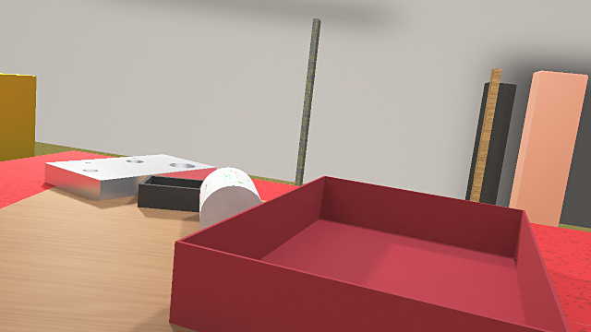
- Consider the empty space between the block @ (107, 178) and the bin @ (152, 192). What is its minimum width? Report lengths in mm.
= 11
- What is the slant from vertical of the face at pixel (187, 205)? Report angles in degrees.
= 0
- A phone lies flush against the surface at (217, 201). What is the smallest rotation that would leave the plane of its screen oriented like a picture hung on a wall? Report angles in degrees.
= 0
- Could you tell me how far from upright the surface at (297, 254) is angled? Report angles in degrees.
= 90
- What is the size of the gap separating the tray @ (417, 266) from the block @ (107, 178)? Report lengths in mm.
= 209
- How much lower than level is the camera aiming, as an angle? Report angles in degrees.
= 9
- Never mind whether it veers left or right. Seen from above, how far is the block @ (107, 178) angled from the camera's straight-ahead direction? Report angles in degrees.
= 33
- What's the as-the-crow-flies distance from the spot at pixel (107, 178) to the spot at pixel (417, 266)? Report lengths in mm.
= 379
